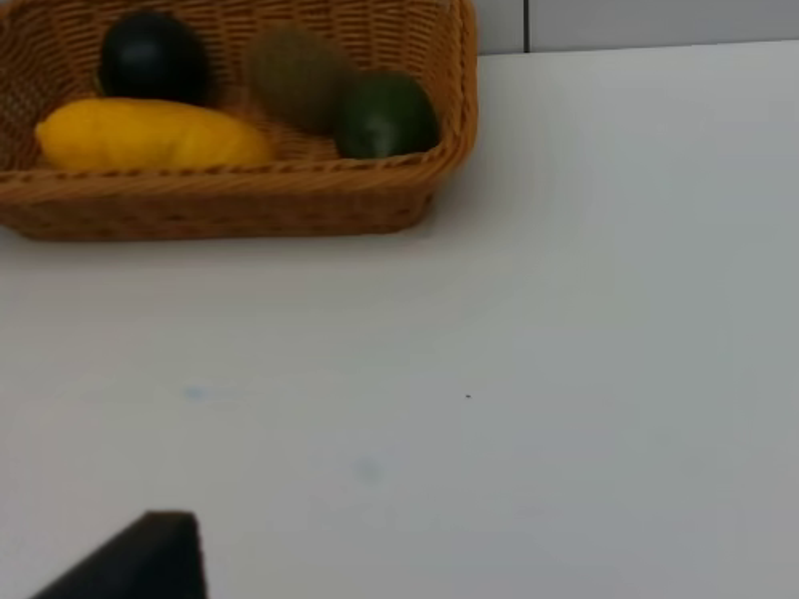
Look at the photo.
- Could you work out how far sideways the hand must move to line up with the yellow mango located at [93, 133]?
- left: 21.2 cm
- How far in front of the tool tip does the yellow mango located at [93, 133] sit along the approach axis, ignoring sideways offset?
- 38.5 cm
